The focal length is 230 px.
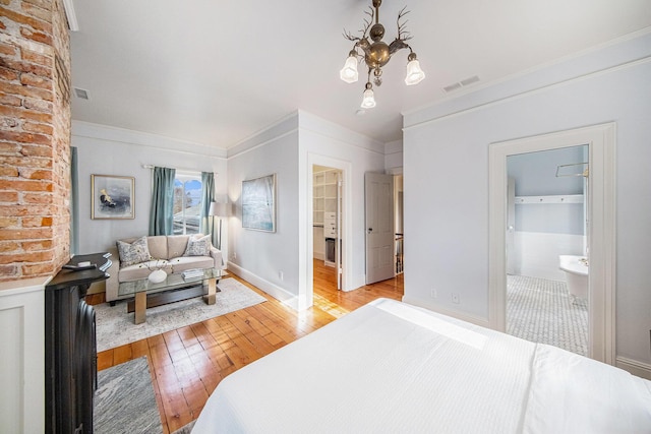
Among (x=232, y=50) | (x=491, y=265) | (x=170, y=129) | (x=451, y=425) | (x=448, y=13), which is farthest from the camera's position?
(x=170, y=129)

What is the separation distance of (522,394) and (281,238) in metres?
2.93

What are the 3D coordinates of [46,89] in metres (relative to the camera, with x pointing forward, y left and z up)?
(1.11, 1.33, 0.61)

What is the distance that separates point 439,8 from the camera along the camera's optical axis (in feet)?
4.94

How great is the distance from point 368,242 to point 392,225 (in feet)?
2.46

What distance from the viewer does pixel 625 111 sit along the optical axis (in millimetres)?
1811

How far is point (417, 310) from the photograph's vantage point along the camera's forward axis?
5.39 ft

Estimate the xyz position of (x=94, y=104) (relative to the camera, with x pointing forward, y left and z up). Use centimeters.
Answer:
(295, 295, 144)

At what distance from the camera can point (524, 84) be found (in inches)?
86.8

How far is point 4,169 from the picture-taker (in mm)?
1023

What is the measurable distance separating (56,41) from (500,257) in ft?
11.9

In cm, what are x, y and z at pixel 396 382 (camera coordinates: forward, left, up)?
(95, -29, -68)

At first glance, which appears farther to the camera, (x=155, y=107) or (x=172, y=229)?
(x=172, y=229)

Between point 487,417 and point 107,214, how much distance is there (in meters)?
5.17

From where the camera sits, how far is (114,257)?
11.5 ft

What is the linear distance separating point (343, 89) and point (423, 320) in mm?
2352

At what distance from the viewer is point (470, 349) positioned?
1182 mm

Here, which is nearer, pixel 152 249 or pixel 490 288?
pixel 490 288

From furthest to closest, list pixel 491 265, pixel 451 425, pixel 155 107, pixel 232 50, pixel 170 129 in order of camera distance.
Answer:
pixel 170 129, pixel 155 107, pixel 491 265, pixel 232 50, pixel 451 425

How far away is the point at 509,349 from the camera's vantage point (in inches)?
46.4

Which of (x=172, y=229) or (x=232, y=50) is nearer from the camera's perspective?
(x=232, y=50)

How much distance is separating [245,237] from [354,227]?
81.1 inches

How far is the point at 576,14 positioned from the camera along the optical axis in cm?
158
